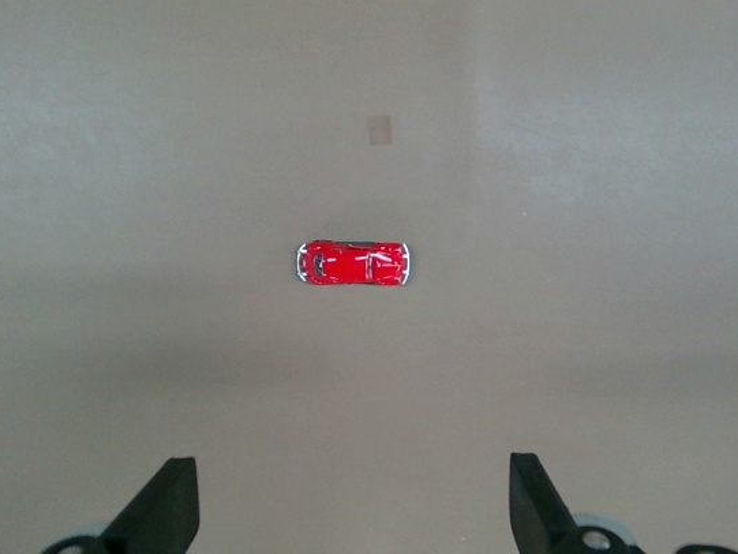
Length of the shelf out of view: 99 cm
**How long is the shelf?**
The shelf is 99 cm long.

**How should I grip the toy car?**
Close the jaws gently across its narrow width, gripping both long sides near the middle.

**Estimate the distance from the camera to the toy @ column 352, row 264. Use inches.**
21.3in.

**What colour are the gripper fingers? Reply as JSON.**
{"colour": "black"}

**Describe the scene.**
A small red toy car sits sideways on a plain greyish-beige surface, with a small brownish square mark beyond it. Two dark gripper fingers show at the bottom corners of the view.

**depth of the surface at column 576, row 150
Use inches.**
21.8in.

